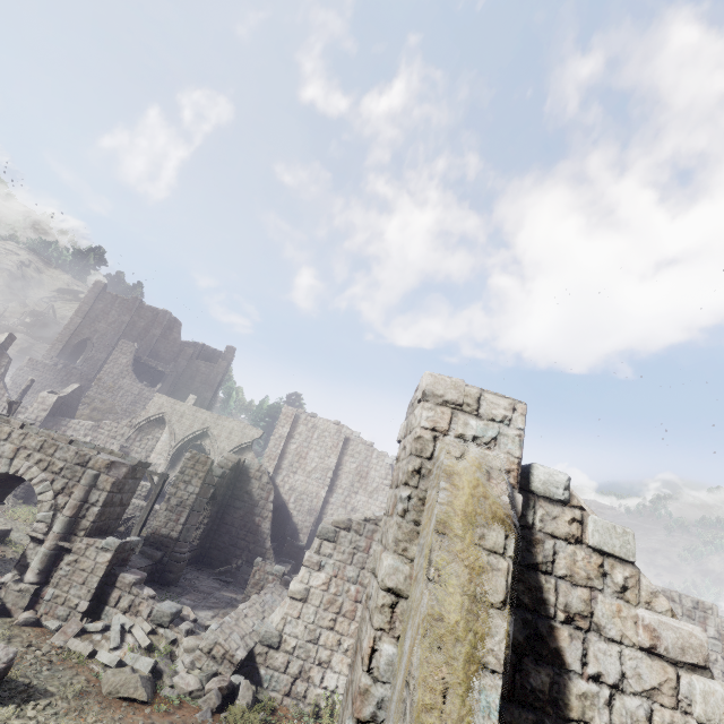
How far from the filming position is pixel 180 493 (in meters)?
16.7

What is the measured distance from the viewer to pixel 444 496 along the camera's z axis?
3479 millimetres

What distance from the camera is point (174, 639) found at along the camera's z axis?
11.1 m

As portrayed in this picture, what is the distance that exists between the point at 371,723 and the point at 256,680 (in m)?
10.2

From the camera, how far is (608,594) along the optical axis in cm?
409

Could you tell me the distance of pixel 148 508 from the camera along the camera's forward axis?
17.2 m

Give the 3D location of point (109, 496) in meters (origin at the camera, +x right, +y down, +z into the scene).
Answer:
(-8.86, 4.70, 12.68)

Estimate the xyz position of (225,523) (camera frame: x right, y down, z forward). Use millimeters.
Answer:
(-8067, 9539, 21422)

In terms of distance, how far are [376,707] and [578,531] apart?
2888mm

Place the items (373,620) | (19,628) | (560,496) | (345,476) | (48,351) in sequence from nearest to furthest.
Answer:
(373,620)
(560,496)
(19,628)
(345,476)
(48,351)

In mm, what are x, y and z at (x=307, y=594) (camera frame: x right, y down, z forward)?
(-1770, 7501, 11680)

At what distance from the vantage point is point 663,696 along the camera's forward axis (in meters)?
3.77

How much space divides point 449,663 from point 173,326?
58381 millimetres

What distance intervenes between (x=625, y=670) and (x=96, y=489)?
1490 centimetres

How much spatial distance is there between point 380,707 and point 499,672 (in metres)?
1.33

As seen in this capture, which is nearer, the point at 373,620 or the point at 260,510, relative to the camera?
the point at 373,620

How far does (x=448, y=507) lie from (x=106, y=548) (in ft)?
43.0

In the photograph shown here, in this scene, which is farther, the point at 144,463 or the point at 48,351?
the point at 48,351

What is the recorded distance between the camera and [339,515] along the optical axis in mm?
12594

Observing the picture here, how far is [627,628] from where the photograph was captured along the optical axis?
156 inches

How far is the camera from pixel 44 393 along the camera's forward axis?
2947 centimetres

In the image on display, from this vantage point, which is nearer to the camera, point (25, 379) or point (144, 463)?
point (144, 463)

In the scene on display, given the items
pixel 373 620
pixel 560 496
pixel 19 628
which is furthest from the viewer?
pixel 19 628
